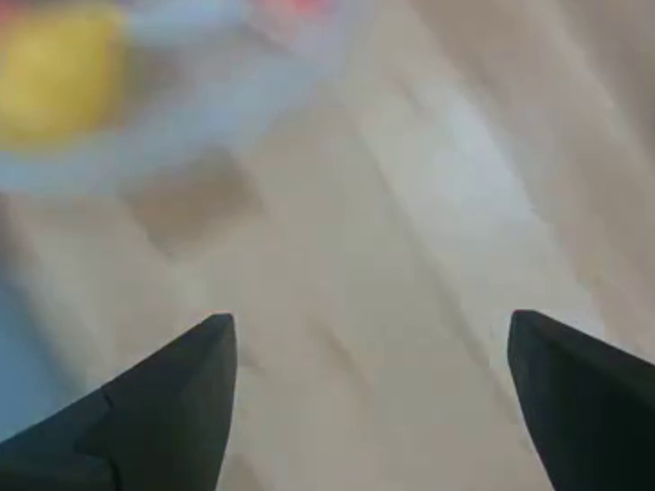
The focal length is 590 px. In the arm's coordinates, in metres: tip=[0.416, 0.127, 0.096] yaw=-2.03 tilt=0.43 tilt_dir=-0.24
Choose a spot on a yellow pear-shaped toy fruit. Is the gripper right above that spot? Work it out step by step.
Yellow pear-shaped toy fruit: at (51, 60)
Spot straight below the gripper: (376, 303)
Offset right in the image: about -0.110 m
Offset up in the image: about 0.083 m
Image right, in the arm's axes = (cos(yaw), sin(yaw)) = (cos(-2.03), sin(-2.03)) = (-0.443, -0.896)
Image up, in the arm's axes = (-sin(yaw), cos(yaw)) = (0.896, -0.443)
Move = offset right * image right + offset up * image up = -0.110 * (-0.443, -0.896) + 0.083 * (0.896, -0.443) = (0.123, 0.062) m
Target = tip + move = (0.416, 0.127) + (0.123, 0.062) = (0.539, 0.189) m
Length of the move = sqrt(0.123^2 + 0.062^2) = 0.138 m
Lined up (within 0.02 m)? 0.138 >= 0.02, so no
